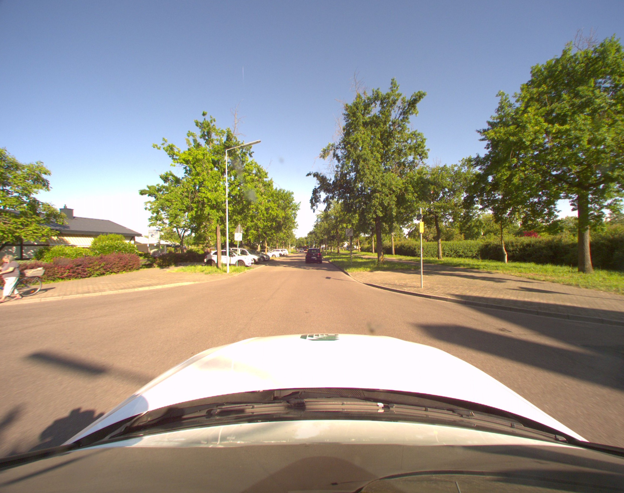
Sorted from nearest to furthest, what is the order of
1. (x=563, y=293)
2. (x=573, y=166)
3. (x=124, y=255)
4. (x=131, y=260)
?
(x=563, y=293) < (x=573, y=166) < (x=131, y=260) < (x=124, y=255)

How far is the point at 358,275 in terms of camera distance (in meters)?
13.9

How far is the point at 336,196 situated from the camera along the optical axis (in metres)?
17.3

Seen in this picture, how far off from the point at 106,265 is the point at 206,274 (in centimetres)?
581

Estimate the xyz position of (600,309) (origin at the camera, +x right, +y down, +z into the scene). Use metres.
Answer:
(6.92, 1.55, 5.69)

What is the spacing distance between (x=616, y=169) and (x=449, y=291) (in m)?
6.62

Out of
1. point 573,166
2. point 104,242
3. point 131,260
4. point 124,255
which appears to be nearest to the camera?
point 573,166

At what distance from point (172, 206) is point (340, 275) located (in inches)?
433

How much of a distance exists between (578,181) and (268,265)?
21.7 metres

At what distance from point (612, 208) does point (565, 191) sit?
9.48 feet

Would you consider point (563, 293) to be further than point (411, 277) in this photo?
No

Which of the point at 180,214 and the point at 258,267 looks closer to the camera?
the point at 180,214

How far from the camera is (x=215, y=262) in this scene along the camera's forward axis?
66.0 feet

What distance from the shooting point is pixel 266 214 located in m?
36.0

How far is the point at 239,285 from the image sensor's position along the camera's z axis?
34.5ft

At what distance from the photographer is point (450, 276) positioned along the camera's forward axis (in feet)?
37.1

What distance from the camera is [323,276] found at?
537 inches

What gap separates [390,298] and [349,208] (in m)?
11.3

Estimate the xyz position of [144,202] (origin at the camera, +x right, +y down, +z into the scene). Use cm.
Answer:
(-2016, -495, 2744)

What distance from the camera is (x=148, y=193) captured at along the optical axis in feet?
45.7

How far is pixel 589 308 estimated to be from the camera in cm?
578

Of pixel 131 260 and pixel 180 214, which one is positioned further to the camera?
pixel 131 260

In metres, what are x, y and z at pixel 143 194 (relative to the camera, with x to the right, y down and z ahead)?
(-10.73, -3.06, 14.46)
